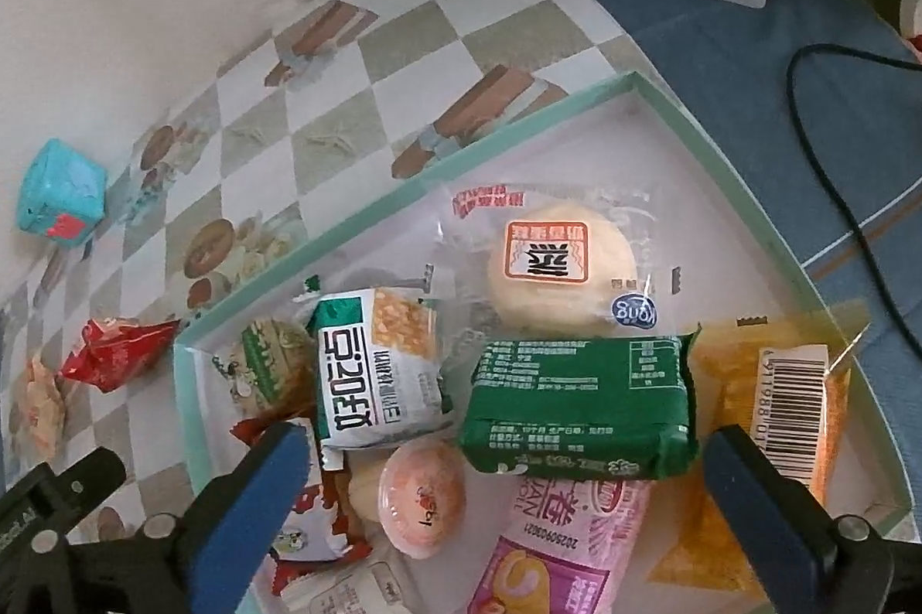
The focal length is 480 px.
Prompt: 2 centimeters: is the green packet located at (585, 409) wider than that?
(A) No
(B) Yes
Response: (B) Yes

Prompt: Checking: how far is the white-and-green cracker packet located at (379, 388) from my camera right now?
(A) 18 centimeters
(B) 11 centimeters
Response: (A) 18 centimeters

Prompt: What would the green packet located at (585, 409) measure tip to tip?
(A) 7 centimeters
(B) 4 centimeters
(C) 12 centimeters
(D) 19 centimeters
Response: (A) 7 centimeters

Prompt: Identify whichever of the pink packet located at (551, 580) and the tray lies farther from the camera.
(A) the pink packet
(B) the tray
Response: (B) the tray

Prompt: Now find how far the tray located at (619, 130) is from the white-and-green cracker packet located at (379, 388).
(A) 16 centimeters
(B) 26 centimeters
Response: (A) 16 centimeters

